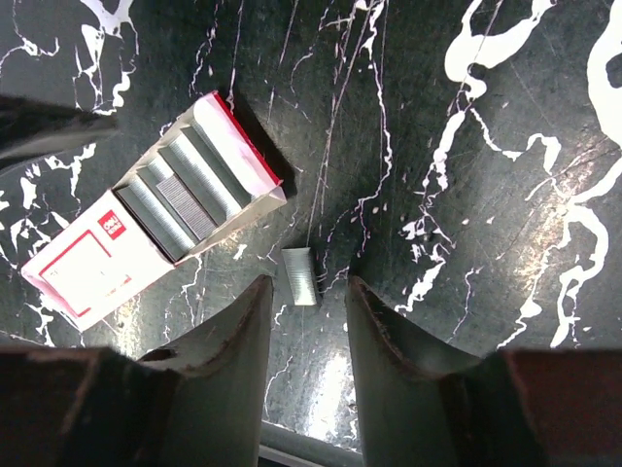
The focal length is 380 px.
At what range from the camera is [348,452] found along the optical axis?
18.9 centimetres

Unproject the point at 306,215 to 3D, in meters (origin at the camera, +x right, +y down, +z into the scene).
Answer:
(-0.003, -0.008, 0.145)

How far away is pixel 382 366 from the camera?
0.226 ft

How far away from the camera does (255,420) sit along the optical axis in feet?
0.306

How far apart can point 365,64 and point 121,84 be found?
3.53 inches

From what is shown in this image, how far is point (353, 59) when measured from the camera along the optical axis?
122mm

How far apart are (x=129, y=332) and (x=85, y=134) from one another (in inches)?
4.51

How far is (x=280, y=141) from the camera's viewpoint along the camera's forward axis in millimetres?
136

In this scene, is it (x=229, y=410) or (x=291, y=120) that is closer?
(x=229, y=410)

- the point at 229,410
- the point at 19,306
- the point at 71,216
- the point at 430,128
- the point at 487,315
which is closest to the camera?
the point at 229,410

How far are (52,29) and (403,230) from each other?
14.7 cm

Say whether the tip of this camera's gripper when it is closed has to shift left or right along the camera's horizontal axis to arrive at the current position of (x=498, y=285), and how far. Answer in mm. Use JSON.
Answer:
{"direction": "right", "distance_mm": 70}

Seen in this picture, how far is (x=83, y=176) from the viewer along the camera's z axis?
0.158m

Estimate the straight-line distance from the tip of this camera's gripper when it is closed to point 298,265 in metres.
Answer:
0.010

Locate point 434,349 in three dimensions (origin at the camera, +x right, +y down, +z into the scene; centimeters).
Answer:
(2.5, 2.3, 7.8)

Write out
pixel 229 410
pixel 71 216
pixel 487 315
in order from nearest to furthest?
1. pixel 229 410
2. pixel 487 315
3. pixel 71 216

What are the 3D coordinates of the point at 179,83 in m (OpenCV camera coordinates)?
(-0.049, -0.055, 0.135)

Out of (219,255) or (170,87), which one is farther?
(219,255)

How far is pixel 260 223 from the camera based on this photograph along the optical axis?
0.149m

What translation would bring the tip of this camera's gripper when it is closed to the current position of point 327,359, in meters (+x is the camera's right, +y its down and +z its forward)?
(0.007, 0.035, 0.020)

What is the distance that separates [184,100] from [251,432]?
0.112 metres

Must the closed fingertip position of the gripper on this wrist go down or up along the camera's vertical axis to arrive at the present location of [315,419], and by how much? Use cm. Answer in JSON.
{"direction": "down", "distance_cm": 6.9}

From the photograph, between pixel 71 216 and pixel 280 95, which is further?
pixel 71 216

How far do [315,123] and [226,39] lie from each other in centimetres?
4.0

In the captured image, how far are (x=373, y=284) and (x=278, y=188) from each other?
53 mm

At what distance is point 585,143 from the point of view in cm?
11.8

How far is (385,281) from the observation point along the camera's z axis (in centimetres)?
14.9
